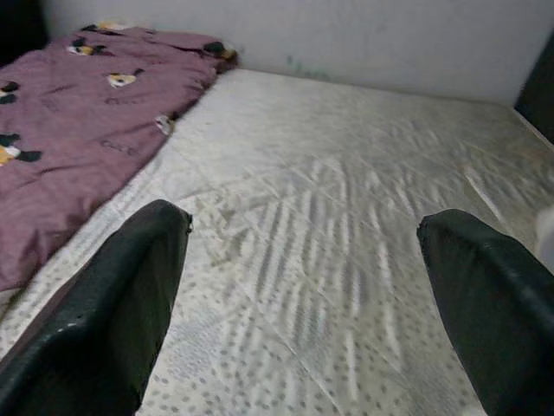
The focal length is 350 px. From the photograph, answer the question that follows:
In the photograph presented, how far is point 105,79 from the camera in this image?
3.456ft

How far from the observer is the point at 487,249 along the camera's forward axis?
74mm

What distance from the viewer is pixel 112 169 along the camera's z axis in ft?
2.37

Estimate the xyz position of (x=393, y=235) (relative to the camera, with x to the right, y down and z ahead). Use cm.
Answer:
(22.0, 5.6, 66.7)

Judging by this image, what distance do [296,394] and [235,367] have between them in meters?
0.08

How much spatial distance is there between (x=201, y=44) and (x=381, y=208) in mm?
907

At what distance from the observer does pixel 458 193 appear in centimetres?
80.1

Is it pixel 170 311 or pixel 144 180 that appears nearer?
pixel 170 311

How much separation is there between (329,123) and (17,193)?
0.76 m

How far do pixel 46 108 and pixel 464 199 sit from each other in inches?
40.77

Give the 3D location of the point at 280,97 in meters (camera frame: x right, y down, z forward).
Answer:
(0.011, -0.350, 1.146)

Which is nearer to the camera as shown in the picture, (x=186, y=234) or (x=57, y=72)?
(x=186, y=234)

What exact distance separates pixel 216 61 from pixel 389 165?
723 millimetres

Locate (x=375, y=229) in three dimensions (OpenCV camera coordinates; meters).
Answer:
(0.188, 0.045, 0.675)

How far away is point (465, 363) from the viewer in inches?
3.23

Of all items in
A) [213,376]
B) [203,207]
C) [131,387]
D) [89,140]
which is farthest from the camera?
[89,140]

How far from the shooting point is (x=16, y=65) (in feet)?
3.53

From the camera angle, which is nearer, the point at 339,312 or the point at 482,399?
the point at 482,399

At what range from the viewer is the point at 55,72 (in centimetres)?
106.3

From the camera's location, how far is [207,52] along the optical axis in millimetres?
1229

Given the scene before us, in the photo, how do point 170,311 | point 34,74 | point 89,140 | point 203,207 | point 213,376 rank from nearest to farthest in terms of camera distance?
point 170,311, point 213,376, point 203,207, point 89,140, point 34,74

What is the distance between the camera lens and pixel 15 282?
0.49 metres

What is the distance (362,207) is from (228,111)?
20.48 inches
